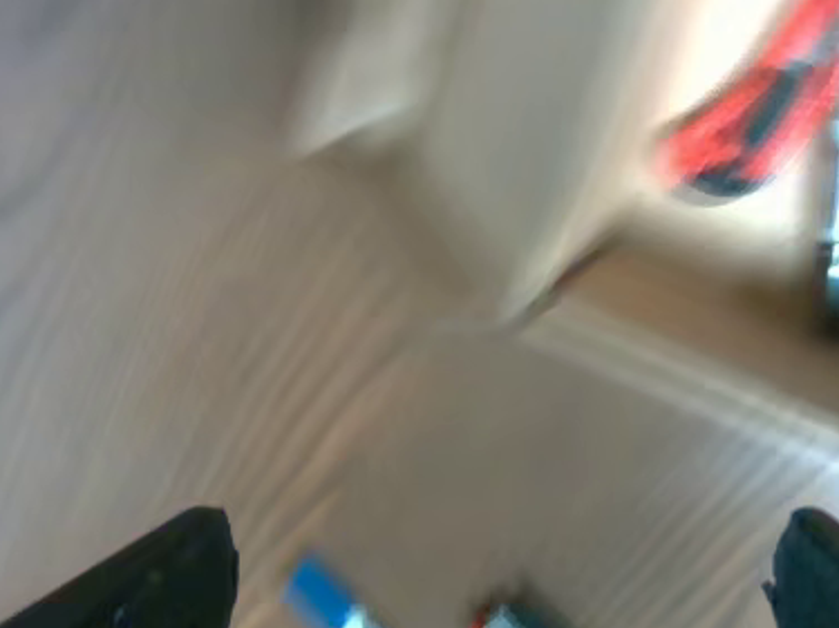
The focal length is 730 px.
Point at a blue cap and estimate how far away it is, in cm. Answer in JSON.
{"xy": [318, 595], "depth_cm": 37.9}
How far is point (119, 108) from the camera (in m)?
0.36
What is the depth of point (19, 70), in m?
0.38
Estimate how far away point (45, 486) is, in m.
0.45
